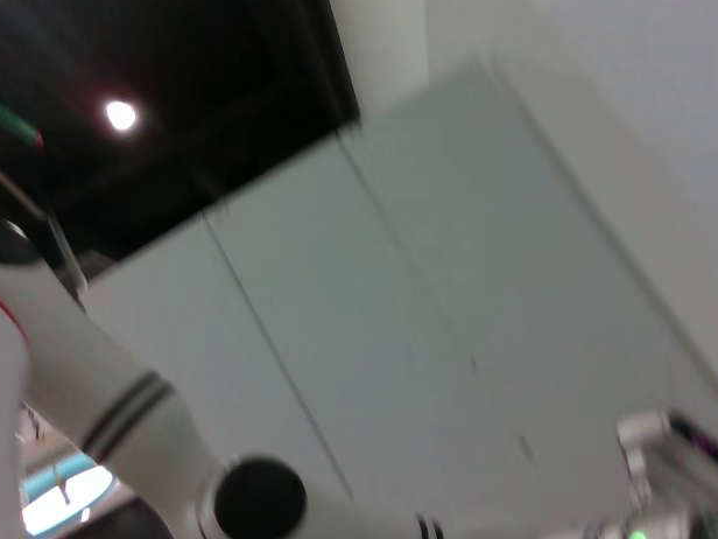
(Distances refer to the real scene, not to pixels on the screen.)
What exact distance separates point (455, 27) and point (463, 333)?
2.203 ft

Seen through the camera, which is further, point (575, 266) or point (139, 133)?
point (139, 133)

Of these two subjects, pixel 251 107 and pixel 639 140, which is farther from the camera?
pixel 251 107

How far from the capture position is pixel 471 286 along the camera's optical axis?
149.4 centimetres

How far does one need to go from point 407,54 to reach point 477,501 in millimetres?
1242

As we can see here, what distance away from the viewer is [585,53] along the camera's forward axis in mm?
1027

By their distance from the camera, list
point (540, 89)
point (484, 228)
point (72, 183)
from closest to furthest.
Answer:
point (540, 89)
point (484, 228)
point (72, 183)

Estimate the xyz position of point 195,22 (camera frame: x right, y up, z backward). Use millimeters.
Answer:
(-956, 1441, -4162)

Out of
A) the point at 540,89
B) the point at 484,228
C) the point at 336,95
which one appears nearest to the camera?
the point at 540,89

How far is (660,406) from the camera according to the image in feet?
4.408

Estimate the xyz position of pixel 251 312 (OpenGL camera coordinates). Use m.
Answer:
(-0.243, -0.096, -1.588)

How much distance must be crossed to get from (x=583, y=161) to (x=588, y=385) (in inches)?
17.37

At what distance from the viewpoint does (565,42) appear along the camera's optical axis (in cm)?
106.7

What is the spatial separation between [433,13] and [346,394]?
0.900 metres

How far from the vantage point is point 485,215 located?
1513 mm

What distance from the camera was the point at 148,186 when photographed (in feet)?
16.004

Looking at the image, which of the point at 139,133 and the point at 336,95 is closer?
the point at 336,95

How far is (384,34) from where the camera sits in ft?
7.089

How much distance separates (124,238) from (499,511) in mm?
3851

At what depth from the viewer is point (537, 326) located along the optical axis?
1.438 metres

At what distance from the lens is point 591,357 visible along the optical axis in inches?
55.00

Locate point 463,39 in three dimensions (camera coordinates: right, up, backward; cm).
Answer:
(22.8, 50.4, -155.1)

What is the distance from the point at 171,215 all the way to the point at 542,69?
3968 mm
